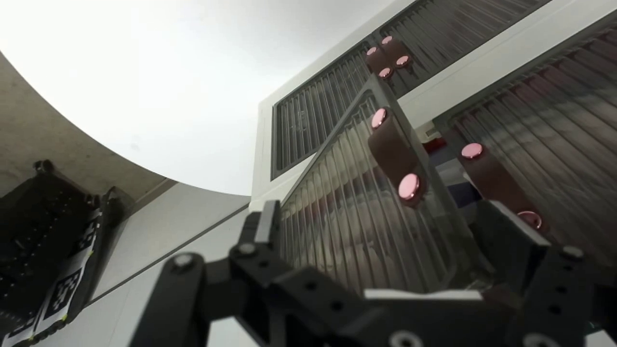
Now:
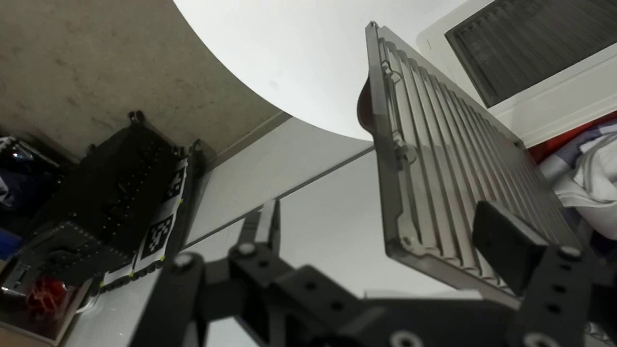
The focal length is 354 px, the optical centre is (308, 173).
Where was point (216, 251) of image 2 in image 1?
[117, 306]
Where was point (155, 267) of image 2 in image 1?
[57, 328]
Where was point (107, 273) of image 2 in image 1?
[6, 338]
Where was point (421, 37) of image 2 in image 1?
[260, 106]
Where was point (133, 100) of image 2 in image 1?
[40, 150]
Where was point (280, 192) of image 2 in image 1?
[185, 239]
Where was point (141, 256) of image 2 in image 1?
[44, 316]
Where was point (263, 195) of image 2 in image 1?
[171, 244]
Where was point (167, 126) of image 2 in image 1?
[78, 174]
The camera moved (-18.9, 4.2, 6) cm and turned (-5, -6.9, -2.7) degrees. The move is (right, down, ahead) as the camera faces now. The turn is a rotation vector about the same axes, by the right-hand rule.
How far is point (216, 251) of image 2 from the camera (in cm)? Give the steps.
Match in image 1: (117, 306)
Lens distortion: small
Corrected for the turn = (117, 306) rotated by (5, 6.9, 2.7) degrees = (168, 258)
Shift in x = 168 - 216 = -48 px
Pixels from centre = 168 - 308 = -140 px
Depth = (focal length * move right - pixels from centre * move ahead) / shift = (354 * (-18.9) - (-140) * 6) / (-48) = (-6690.6 - (-840)) / (-48) = -5850.6 / (-48) = 121.9 cm
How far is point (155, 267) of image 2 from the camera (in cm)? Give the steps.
Match in image 1: (57, 328)
Lens distortion: small
Corrected for the turn = (57, 328) rotated by (5, 6.9, 2.7) degrees = (117, 273)
Shift in x = 117 - 155 = -38 px
Pixels from centre = 117 - 308 = -191 px
Depth = (focal length * move right - pixels from centre * move ahead) / shift = (354 * (-18.9) - (-191) * 6) / (-38) = (-6690.6 - (-1146)) / (-38) = -5544.6 / (-38) = 145.9 cm
